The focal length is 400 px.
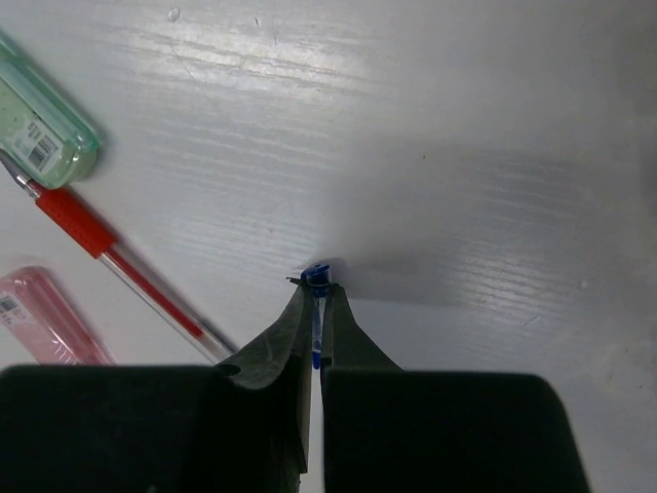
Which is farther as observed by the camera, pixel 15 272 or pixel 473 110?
pixel 15 272

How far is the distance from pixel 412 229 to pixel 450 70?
0.167 feet

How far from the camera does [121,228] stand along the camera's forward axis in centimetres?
15.7

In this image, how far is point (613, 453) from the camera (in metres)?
0.165

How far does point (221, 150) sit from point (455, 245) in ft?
0.283

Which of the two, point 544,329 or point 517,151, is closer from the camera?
point 517,151

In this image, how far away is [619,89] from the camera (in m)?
0.111

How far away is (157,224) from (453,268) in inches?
4.38

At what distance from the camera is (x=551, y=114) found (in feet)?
0.381

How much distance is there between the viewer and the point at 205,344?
17.4cm

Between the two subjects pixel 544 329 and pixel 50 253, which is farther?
pixel 50 253

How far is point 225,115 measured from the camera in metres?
0.131

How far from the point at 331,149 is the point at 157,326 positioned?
0.363 feet

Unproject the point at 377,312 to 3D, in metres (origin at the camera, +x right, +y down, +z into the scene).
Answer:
(0.015, 0.026, 0.154)

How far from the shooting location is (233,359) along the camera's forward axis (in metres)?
0.082

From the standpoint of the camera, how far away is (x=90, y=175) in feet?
0.489

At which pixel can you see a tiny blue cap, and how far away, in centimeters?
(316, 273), 14.7 centimeters

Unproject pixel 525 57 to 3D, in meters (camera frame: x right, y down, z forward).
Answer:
(0.052, -0.052, 0.111)
